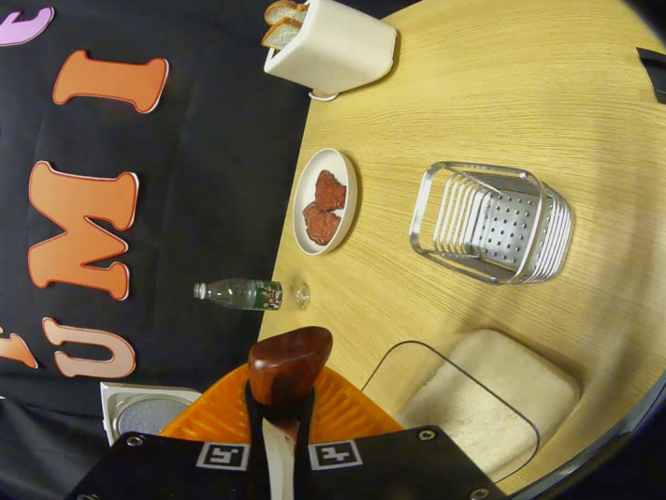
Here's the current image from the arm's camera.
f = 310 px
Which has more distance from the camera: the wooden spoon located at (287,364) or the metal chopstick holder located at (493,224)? the metal chopstick holder
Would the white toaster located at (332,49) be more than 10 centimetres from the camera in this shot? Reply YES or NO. YES
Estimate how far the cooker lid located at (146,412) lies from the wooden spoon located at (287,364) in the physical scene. approx. 51.1 centimetres
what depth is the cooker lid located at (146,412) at approx. 38.1 centimetres
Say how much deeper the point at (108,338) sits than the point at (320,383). approx. 52.9 centimetres
